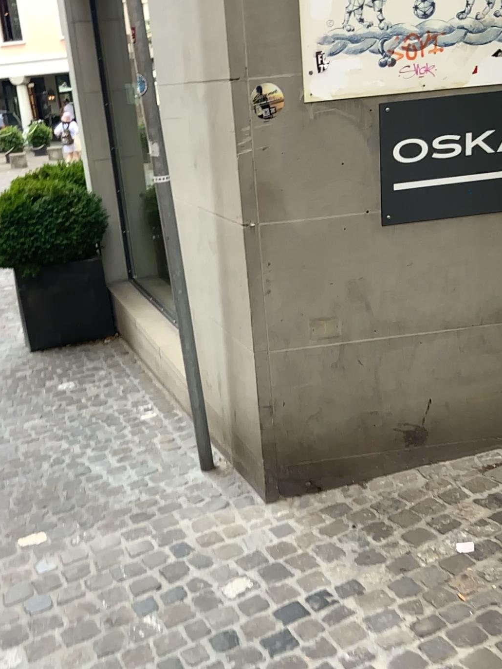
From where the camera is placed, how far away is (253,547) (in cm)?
265

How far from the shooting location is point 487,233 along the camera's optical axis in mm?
2767

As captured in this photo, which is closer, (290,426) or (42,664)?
(42,664)

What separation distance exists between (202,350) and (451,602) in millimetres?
1523

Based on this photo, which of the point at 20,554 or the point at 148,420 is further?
the point at 148,420

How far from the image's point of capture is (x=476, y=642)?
2.05 m

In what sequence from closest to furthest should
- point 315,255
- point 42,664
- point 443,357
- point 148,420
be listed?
point 42,664, point 315,255, point 443,357, point 148,420

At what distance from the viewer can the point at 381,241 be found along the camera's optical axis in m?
2.72

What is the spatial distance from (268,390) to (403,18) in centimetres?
133

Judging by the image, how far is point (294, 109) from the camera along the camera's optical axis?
254 centimetres

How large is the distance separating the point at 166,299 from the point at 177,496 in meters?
1.53

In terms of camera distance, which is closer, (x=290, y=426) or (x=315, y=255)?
(x=315, y=255)

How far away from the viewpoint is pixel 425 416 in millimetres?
2947

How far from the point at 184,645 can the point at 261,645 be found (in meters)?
0.22

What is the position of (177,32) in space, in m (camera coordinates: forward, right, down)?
(2.79, -0.26, -1.08)

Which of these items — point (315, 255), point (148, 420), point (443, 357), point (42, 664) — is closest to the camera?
point (42, 664)

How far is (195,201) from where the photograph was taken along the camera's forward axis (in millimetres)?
3018

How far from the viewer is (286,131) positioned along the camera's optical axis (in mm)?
2562

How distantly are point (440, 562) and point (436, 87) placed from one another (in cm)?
153

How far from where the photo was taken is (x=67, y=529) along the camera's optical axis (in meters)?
2.98

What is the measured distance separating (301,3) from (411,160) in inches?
24.4

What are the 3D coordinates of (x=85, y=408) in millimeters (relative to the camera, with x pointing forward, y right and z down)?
(4264, -909, 410)

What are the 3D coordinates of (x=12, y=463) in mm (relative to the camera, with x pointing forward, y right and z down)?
(3670, -1131, 614)
